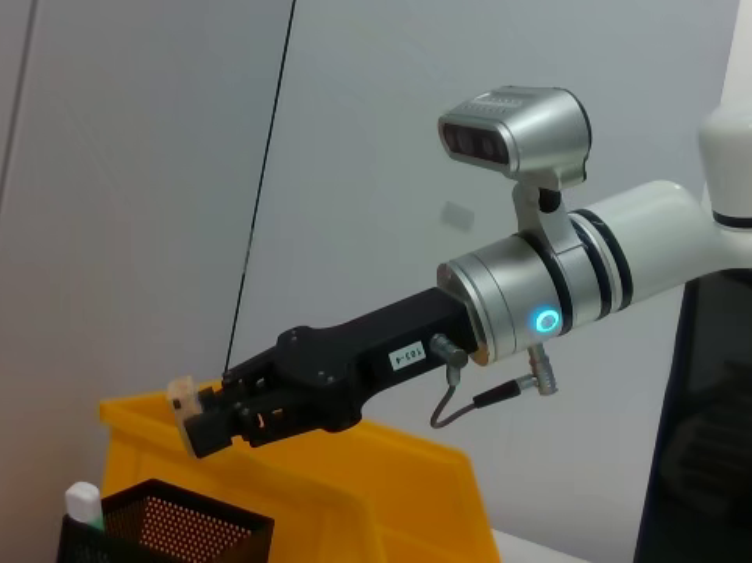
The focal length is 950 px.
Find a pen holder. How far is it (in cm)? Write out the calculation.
Position in the image: (156, 523)
Edge pixels: (63, 521), (272, 521)
Size in the image = 272 - 63 = 209 px
Physical size ≈ 9.4 cm
Distance from the camera = focal length · physical size / size in the image = 950 · 9.4 / 209 = 42.7 cm
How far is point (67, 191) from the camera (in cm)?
59.8
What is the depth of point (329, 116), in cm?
90.5
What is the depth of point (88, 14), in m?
0.587
